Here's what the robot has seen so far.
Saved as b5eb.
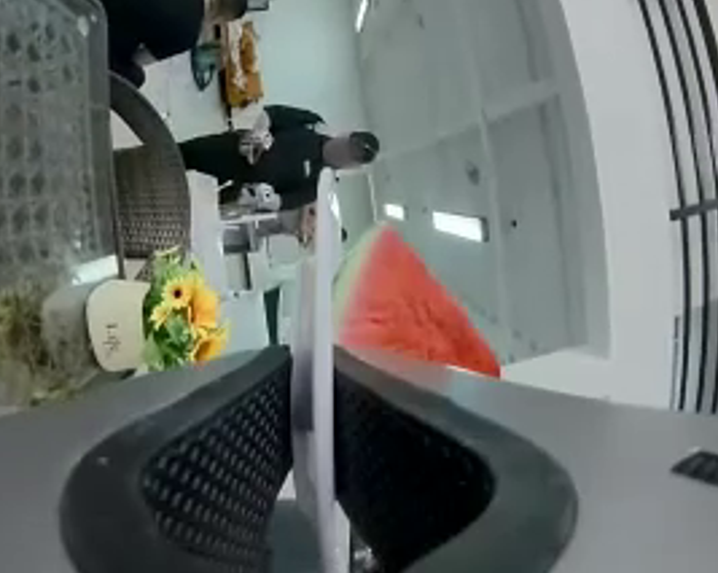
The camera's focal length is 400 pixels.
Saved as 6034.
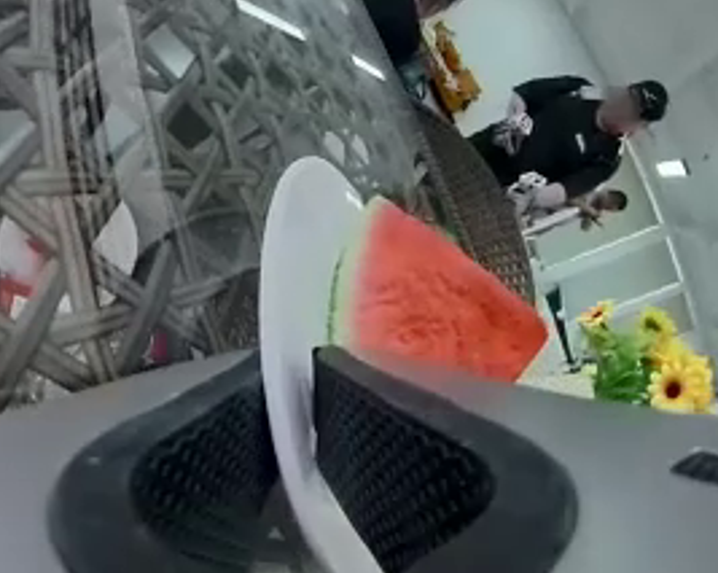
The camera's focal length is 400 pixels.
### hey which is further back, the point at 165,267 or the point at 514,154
The point at 514,154

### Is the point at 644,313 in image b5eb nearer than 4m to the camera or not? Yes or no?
Yes

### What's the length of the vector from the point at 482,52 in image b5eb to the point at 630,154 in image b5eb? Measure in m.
1.62m

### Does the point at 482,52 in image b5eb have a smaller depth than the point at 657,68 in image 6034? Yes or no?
Yes

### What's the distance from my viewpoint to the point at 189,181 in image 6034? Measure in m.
0.14m

